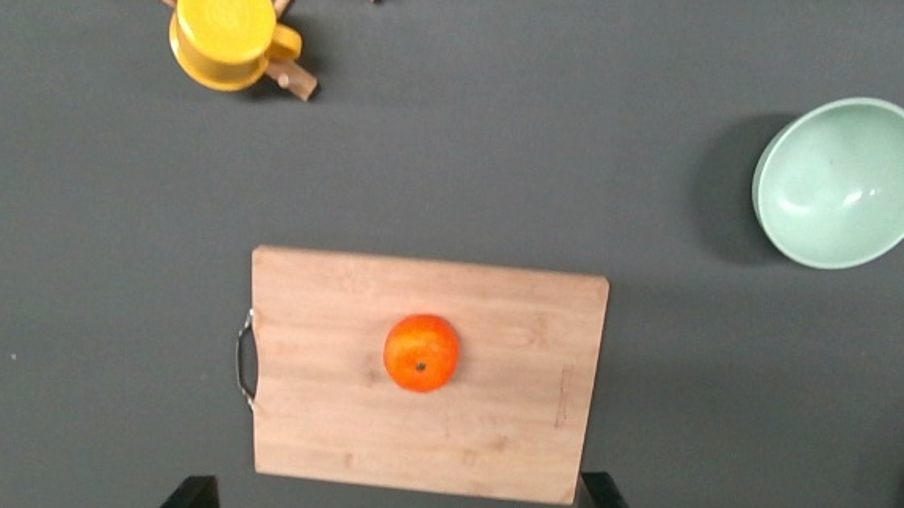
> To grasp the orange at <423, 345>, what opening width is needed? Tell me briefly.
The width of the orange at <423, 345> is 6.5 centimetres.
> Tell me the distance from the viewpoint to the glossy mint bowl at <841, 184>. Tell me briefly.
The glossy mint bowl at <841, 184> sits 52.9 centimetres from the camera.
> Depth reading at the orange at <423, 345>? Tell me briefly.
Along the camera's viewing axis, the orange at <423, 345> is 52.7 centimetres out.
